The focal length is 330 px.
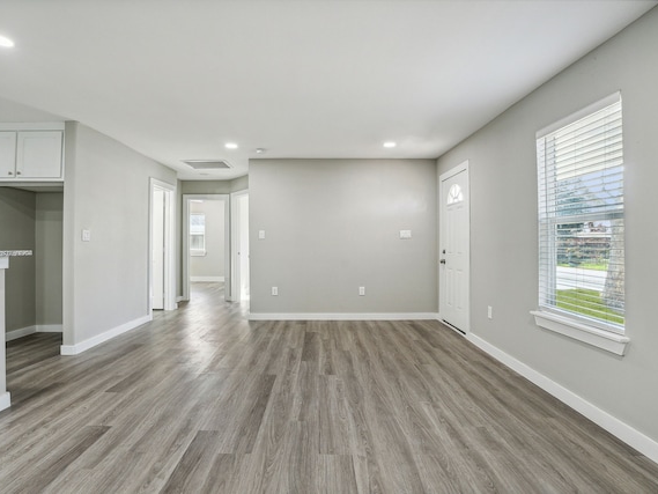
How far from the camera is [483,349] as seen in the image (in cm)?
355

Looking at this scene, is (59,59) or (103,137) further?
(103,137)

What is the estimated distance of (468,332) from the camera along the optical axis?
3.95 m

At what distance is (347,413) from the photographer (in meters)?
2.18

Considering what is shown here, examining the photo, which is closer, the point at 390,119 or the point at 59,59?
the point at 59,59

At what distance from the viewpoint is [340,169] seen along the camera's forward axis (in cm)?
492

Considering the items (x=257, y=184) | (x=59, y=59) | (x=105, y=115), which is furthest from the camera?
(x=257, y=184)

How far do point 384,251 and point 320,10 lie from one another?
3.53 m

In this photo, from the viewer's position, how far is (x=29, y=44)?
2041 mm

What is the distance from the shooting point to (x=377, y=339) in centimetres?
392

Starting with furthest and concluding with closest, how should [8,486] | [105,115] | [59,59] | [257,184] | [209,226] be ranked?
[209,226], [257,184], [105,115], [59,59], [8,486]

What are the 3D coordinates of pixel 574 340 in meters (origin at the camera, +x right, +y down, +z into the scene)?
(1.69, 0.65, 2.34)

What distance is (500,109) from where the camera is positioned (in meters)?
3.15

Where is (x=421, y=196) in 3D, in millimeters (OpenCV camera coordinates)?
(1365, -755, 4968)

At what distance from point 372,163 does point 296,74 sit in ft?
8.69

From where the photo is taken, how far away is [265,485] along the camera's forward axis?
5.00ft

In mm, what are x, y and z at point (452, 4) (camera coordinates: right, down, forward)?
(646, -1272, 1760)

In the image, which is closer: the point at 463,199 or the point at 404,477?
the point at 404,477

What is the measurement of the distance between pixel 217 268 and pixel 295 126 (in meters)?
6.99

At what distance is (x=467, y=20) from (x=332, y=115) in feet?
5.01

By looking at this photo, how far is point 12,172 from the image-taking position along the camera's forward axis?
134 inches

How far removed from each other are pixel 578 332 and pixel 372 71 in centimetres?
229

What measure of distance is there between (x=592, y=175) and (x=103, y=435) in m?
3.41
